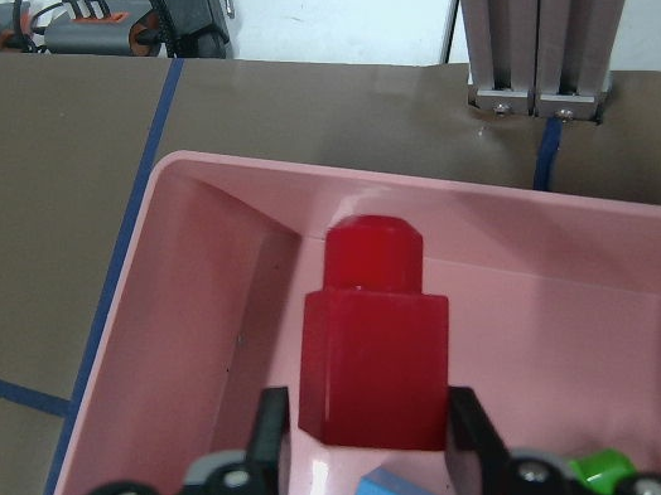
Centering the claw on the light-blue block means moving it 1.4 centimeters to the right and 7.5 centimeters down.
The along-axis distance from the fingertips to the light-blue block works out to 8.6 centimeters.
